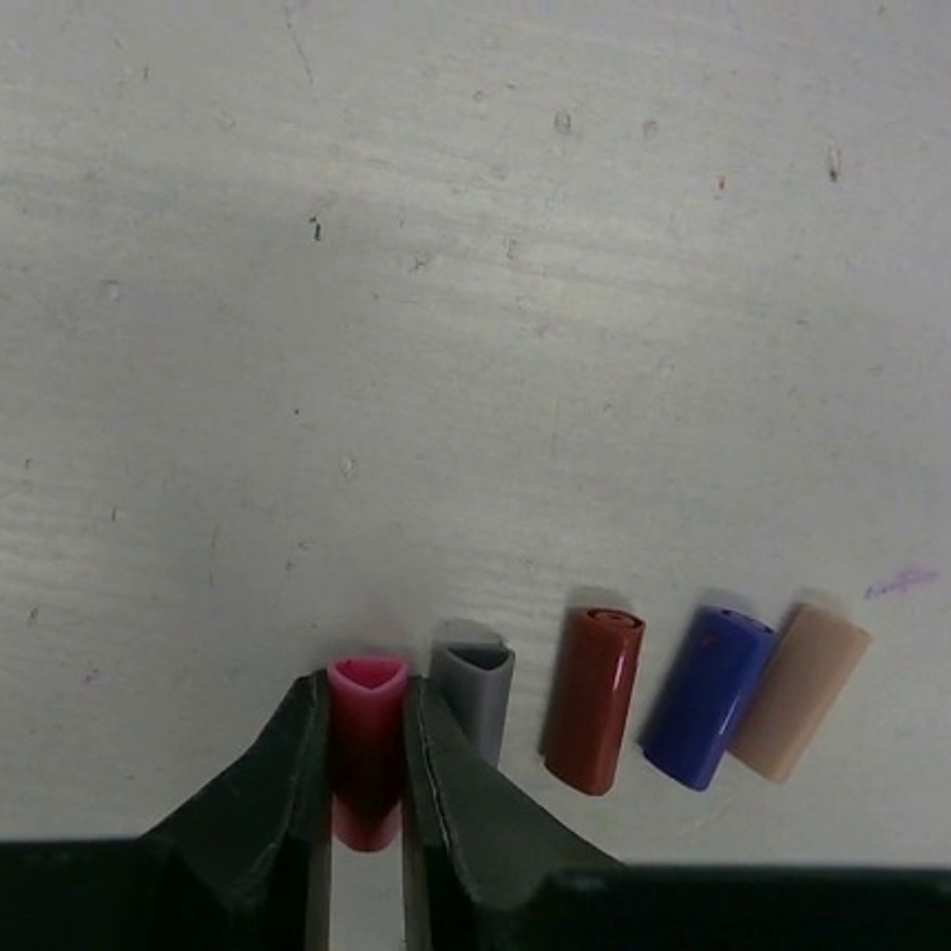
Q: How long is the blue cap, in millimetres? Leave out the unit.
A: 31
Q: What depth does the camera see the blue cap at, in millimetres? Leave out the unit.
A: 148
Q: How wide must the gripper open to fit around the blue cap, in millimetres? Leave out the unit.
A: 13
